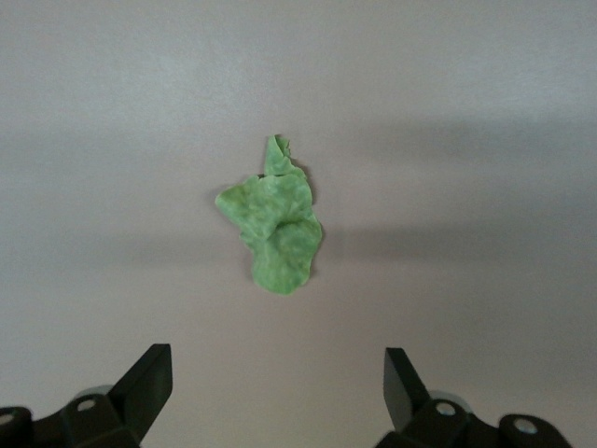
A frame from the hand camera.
Prompt: How far away does the spot at pixel (526, 87) sit from the point where this was shot?
Response: 29.2 centimeters.

Prompt: Tell me how far into the scene the spot at pixel (408, 375) sits, measured from the camera.
Response: 12.5 centimeters.

Prompt: How far into the scene is the spot at pixel (429, 330), counting from the camera?
Response: 36.2 centimeters.

Prompt: Which sits closer to the camera, the spot at pixel (382, 253) or the spot at pixel (187, 49), in this frame?
Response: The spot at pixel (187, 49).

Prompt: Need to know if the spot at pixel (285, 71) is further from the camera than the spot at pixel (33, 288).
Response: No.

